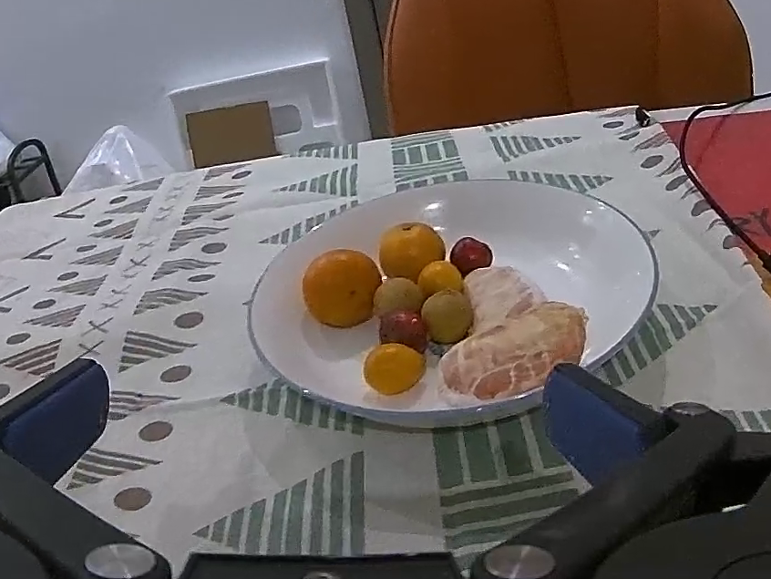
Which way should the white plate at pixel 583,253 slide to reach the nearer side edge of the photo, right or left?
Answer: Right
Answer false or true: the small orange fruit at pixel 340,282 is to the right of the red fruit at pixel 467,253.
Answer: False
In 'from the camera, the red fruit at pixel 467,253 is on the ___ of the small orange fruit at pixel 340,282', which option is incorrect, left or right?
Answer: Left
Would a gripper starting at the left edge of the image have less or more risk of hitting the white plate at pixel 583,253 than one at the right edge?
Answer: Less
